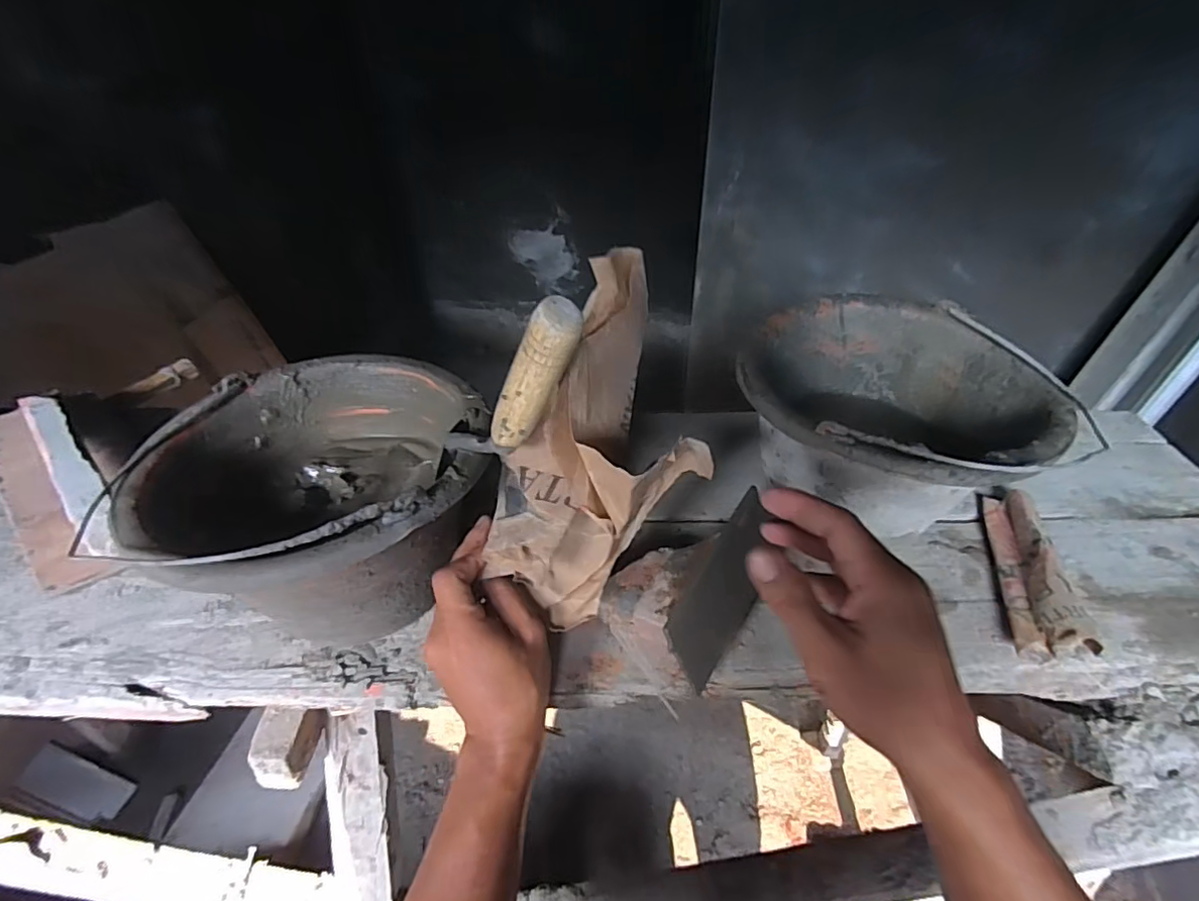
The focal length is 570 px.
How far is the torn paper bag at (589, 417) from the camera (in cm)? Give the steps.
Endpoints: (638, 249), (490, 577)
Physical span ≈ 27.0 cm
Apparent span = √((638 - 490)² + (577 - 249)²) = 360 px
Depth = focal length × physical span / apparent span = 570 × 27.0 / 360 = 42.8 cm
